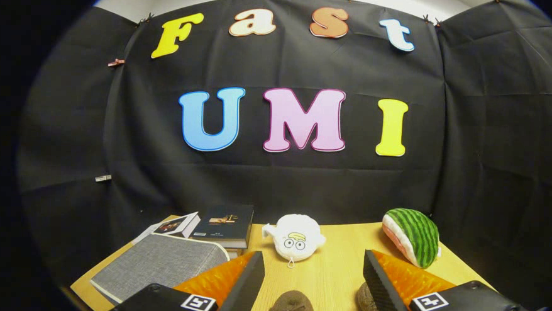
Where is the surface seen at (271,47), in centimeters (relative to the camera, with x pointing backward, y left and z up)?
(-81.4, 4.7, 55.5)

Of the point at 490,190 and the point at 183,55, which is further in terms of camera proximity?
the point at 183,55

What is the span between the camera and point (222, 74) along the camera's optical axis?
33.42 inches

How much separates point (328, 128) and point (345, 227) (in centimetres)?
47.9

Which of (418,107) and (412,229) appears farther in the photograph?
(418,107)

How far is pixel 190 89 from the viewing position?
2.845 ft

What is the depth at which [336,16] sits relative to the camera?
2.499ft

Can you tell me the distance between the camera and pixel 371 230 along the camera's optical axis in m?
0.674

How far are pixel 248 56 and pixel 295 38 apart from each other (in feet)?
0.741

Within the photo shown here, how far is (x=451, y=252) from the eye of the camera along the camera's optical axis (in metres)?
0.398

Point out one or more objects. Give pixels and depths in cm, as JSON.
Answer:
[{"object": "watermelon-slice plush", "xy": [413, 235], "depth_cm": 41.6}, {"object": "dark book", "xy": [225, 225], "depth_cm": 57.9}, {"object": "pale wood table", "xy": [337, 287], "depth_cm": 39.3}, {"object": "open booklet", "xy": [171, 225], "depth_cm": 63.1}]

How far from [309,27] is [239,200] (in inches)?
38.61

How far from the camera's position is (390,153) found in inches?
33.17

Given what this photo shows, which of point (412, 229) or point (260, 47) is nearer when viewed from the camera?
point (412, 229)

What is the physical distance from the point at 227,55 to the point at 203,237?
2.764ft

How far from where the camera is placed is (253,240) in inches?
27.33

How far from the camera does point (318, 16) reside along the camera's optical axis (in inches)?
30.40

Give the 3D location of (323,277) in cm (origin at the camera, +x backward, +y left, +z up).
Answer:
(-44.3, -10.9, -36.9)
